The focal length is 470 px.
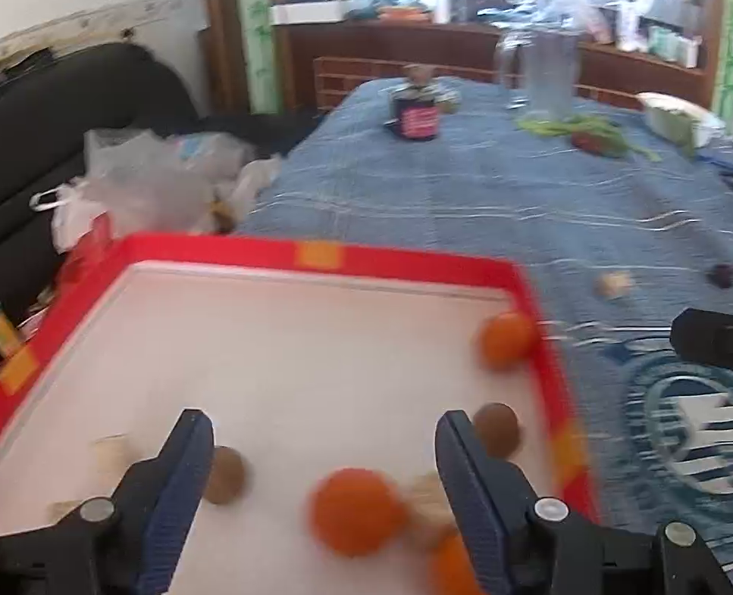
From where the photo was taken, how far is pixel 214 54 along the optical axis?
1.35 m

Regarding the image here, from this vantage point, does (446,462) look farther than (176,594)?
No

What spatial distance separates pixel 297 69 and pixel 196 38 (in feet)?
1.86

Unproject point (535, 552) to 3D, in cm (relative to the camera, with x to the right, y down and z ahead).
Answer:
(3.0, 4.3, 6.8)

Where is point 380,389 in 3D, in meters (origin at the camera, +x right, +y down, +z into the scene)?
(0.007, 0.045, 0.227)

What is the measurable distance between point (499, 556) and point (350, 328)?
0.654 feet

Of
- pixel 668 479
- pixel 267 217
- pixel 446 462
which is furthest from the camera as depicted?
pixel 267 217

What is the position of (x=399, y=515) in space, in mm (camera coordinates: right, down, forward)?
(12, 75, 149)

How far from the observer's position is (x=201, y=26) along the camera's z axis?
4.917 ft

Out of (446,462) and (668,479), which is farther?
(668,479)

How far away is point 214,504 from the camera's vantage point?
0.544ft

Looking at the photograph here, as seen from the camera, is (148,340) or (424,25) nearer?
(148,340)

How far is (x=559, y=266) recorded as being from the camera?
1.073 feet

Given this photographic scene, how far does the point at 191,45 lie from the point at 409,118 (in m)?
1.41

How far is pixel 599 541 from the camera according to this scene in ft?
0.21

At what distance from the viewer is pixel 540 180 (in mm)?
447

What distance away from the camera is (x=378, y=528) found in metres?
0.14

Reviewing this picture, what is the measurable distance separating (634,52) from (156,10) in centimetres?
148.4

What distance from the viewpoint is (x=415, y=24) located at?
1048 millimetres

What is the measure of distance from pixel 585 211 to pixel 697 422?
0.790 ft

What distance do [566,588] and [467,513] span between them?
31 millimetres

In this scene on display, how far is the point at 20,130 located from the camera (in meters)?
0.77

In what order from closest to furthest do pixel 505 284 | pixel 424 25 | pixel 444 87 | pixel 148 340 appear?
pixel 148 340, pixel 505 284, pixel 444 87, pixel 424 25
